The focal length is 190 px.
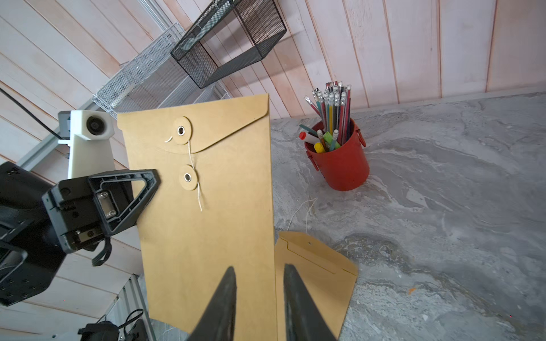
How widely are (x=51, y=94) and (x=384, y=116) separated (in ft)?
2.933

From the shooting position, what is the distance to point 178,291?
210mm

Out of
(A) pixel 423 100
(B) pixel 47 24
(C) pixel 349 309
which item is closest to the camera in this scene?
(C) pixel 349 309

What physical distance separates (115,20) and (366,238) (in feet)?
2.971

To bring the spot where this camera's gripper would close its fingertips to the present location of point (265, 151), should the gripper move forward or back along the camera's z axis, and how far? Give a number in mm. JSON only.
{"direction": "forward", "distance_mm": 54}

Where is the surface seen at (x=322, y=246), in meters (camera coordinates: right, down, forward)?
(0.114, 0.139, 0.362)

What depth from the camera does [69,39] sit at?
55.0cm

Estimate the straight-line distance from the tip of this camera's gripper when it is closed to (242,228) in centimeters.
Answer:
7.5

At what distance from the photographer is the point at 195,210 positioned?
0.186m

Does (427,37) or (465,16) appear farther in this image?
(427,37)

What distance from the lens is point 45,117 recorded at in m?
0.531

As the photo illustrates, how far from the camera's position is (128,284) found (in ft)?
2.244

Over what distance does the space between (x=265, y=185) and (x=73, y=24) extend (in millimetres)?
791

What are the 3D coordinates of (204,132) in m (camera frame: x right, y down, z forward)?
(-0.051, -0.029, 0.168)

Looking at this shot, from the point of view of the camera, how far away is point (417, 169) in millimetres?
347

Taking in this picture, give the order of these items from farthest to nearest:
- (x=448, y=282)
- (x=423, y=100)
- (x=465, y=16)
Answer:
(x=423, y=100) > (x=465, y=16) > (x=448, y=282)

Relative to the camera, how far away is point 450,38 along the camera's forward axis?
0.353 m

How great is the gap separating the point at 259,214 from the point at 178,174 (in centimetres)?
8.9

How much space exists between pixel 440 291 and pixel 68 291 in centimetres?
91.2

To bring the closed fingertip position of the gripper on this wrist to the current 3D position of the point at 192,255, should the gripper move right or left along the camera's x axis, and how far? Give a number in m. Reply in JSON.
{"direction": "left", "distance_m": 0.072}

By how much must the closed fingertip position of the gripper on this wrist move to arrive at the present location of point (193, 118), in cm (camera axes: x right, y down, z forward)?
(-6.2, -9.2, 7.5)

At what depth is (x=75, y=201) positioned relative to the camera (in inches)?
7.39

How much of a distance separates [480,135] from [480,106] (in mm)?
67

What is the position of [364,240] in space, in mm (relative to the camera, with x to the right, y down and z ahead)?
(178, 117, 331)

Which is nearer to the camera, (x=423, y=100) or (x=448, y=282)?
(x=448, y=282)

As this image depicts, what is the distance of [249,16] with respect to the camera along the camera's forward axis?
49.3 cm
